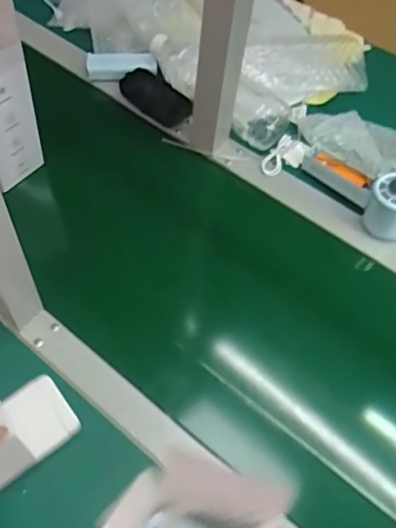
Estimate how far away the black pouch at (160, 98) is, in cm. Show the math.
Edges: (127, 73), (183, 121)
Real span ≈ 10.6 cm
Apparent span = √((183 - 127)² + (121 - 73)²) = 74 px
Focal length ≈ 540 px
Distance from the camera = focal length · real span / apparent span = 540 · 10.6 / 74 = 77.4 cm
